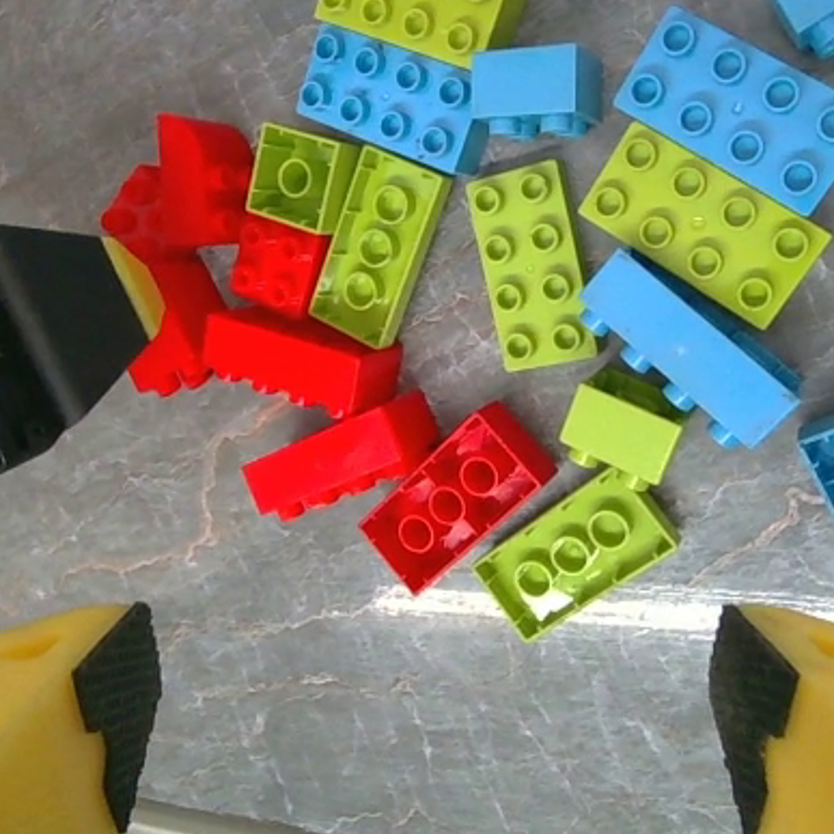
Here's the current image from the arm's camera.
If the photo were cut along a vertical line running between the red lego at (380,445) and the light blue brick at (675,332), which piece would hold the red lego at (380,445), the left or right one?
left
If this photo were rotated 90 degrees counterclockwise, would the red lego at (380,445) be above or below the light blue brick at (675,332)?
below
